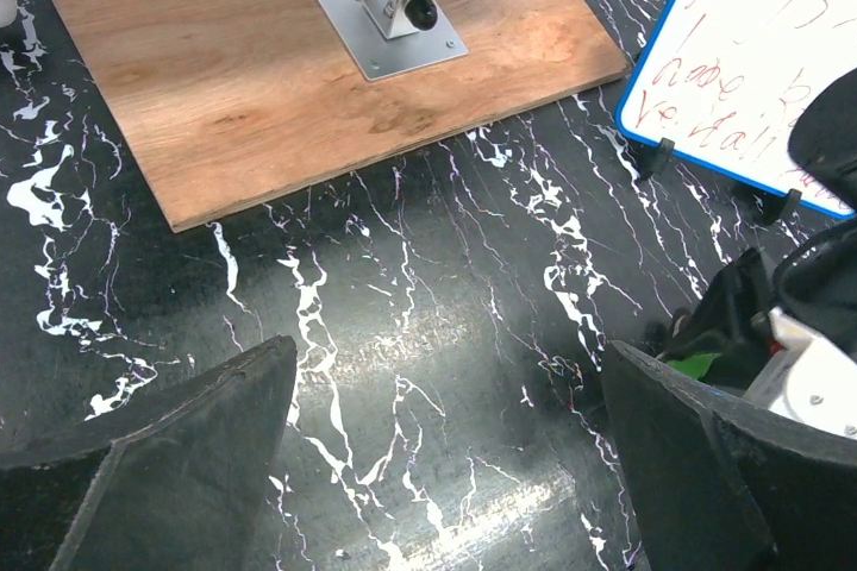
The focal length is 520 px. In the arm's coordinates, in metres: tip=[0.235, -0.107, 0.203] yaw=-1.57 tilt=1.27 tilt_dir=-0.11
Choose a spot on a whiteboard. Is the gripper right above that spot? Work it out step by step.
Whiteboard: at (742, 58)
Going straight down, the gripper lands at: (341, 426)
Error right in the image ≈ 0.299 m
Error up in the image ≈ 0.307 m
Image right, in the arm's axes = (cos(yaw), sin(yaw)) = (cos(-1.57), sin(-1.57)) = (0.001, -1.000)
Image up, in the arm's axes = (-sin(yaw), cos(yaw)) = (1.000, 0.001)
Move = error right · image right + error up · image up = 0.299 · (0.001, -1.000) + 0.307 · (1.000, 0.001) = (0.307, -0.299) m
New position = tip + move = (0.235, -0.107) + (0.307, -0.299) = (0.542, -0.406) m
Length of the move = √(0.307² + (-0.299)²) = 0.429 m
Lined up (within 0.02 m)? 0.429 ≥ 0.02, so no
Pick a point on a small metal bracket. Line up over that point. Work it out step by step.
Small metal bracket: at (383, 56)
Going straight down, the gripper lands at: (341, 426)
Error right in the image ≈ 0.007 m
Error up in the image ≈ 0.281 m
Image right, in the arm's axes = (cos(yaw), sin(yaw)) = (cos(-1.57), sin(-1.57)) = (0.001, -1.000)
Image up, in the arm's axes = (-sin(yaw), cos(yaw)) = (1.000, 0.001)
Move = error right · image right + error up · image up = 0.007 · (0.001, -1.000) + 0.281 · (1.000, 0.001) = (0.281, -0.007) m
New position = tip + move = (0.235, -0.107) + (0.281, -0.007) = (0.516, -0.114) m
Length of the move = √(0.281² + (-0.007)²) = 0.281 m
Already lined up (within 0.02 m)? 0.281 ≥ 0.02, so no
